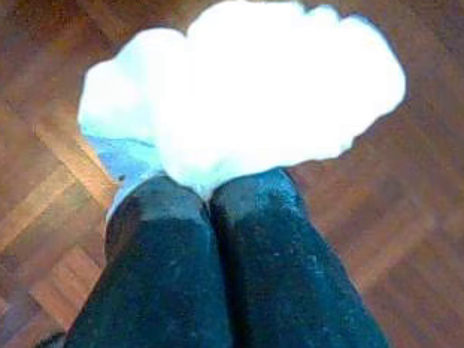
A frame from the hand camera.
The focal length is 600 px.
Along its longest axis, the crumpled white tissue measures forty-eight millimetres.
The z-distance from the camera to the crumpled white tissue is eighty-one millimetres.
